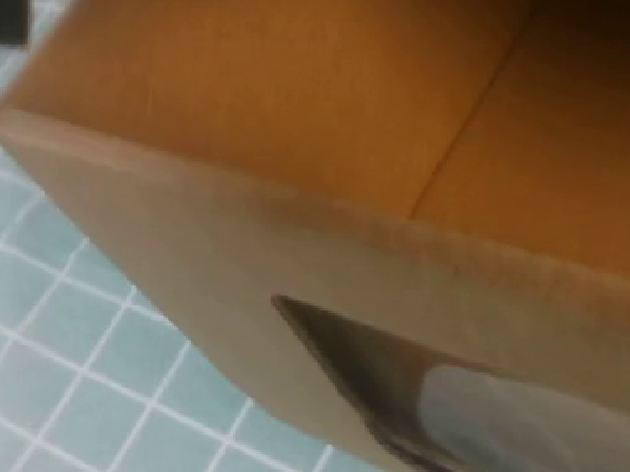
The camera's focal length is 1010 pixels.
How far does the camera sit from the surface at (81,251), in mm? approximately 561 mm
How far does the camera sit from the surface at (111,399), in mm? approximately 504 mm
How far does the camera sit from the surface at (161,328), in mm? approximately 514 mm
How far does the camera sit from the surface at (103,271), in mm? approximately 547 mm
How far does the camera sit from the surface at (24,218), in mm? approximately 594 mm
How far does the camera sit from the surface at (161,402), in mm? approximately 492 mm
